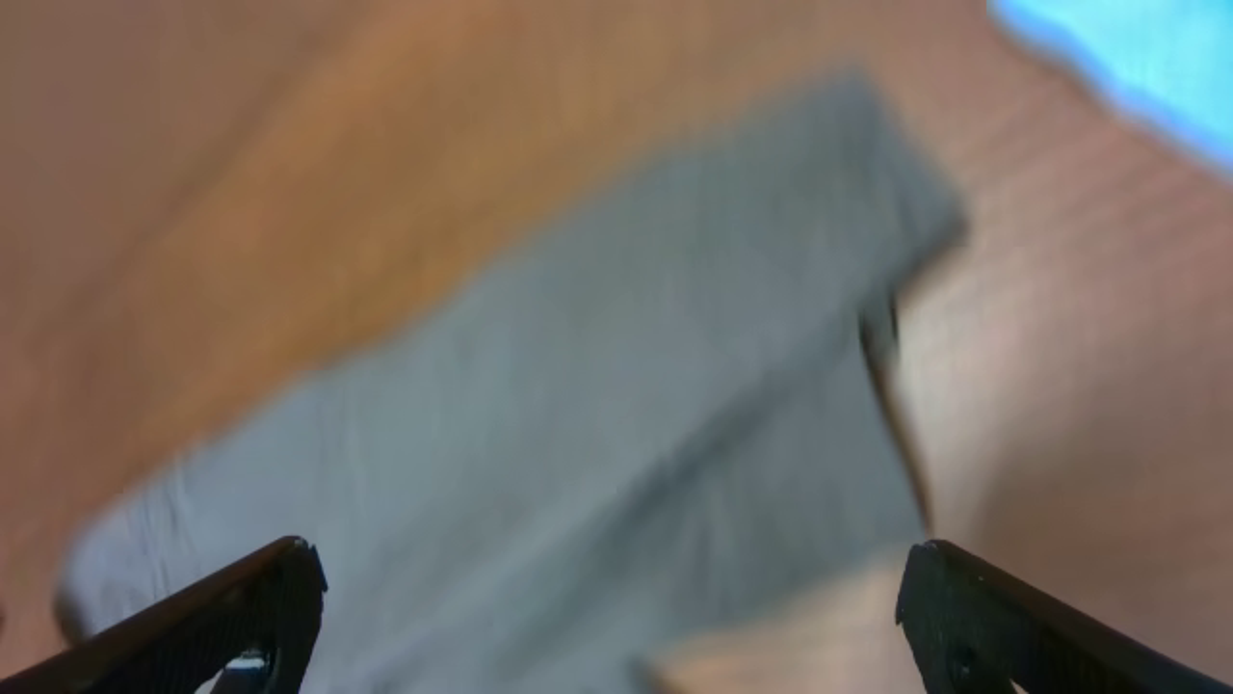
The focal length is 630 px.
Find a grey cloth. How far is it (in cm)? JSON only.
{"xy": [571, 475], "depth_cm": 27.0}
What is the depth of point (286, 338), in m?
0.378
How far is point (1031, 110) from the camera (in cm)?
20.1
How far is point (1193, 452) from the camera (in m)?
0.173
